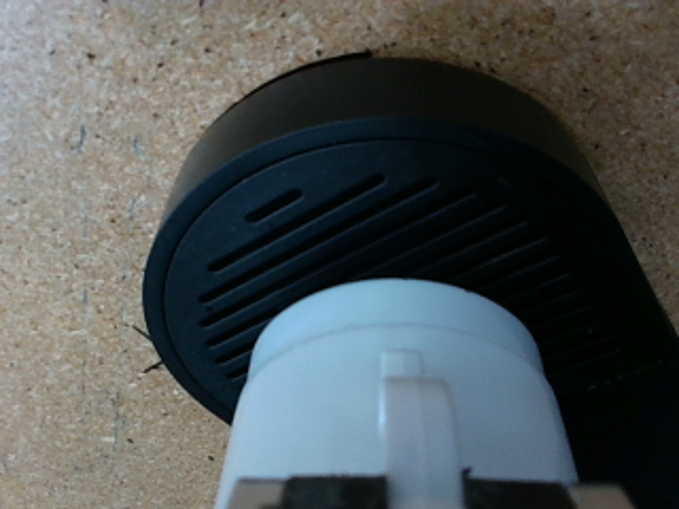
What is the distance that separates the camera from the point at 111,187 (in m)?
0.172

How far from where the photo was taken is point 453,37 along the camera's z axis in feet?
0.476

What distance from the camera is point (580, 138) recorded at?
0.162 m

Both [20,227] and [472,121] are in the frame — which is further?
[20,227]

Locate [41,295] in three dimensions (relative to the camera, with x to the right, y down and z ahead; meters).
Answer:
(-0.093, 0.013, 0.197)

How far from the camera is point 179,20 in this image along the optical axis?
14.3cm

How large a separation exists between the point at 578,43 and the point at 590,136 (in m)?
0.025

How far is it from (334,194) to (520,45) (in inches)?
2.16

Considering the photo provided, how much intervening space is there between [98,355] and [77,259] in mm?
42

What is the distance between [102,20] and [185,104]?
2.5cm

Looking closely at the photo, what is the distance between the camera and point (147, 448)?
250mm

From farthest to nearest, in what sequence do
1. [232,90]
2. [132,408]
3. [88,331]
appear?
[132,408], [88,331], [232,90]

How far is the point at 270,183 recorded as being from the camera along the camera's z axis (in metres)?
0.134

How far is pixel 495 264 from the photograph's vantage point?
149 mm

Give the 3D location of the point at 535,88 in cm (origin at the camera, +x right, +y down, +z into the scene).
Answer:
(4.3, -3.9, 15.3)

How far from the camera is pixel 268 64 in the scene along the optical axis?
0.149 metres

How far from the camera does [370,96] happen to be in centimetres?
13.2

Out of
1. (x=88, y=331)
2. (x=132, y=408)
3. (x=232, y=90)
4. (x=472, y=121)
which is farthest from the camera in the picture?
(x=132, y=408)

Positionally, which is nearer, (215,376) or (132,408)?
(215,376)

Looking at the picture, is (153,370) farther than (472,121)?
Yes

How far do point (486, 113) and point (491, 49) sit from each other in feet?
0.075

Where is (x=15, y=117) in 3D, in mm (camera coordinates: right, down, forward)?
(-81, -33, 158)

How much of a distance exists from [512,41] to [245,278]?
8.1 centimetres
